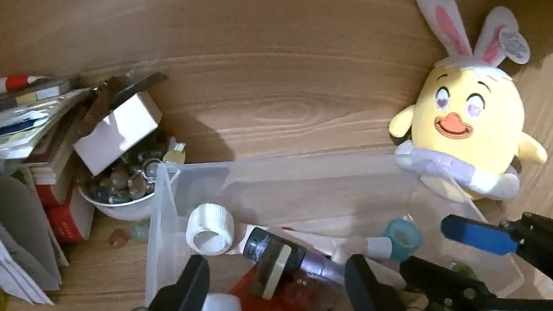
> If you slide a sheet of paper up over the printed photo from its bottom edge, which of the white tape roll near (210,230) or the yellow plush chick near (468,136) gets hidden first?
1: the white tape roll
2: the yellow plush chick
1
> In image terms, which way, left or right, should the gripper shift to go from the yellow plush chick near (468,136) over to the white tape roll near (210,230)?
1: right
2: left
2
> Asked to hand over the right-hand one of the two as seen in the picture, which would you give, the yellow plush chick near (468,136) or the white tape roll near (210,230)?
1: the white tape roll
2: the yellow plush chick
2
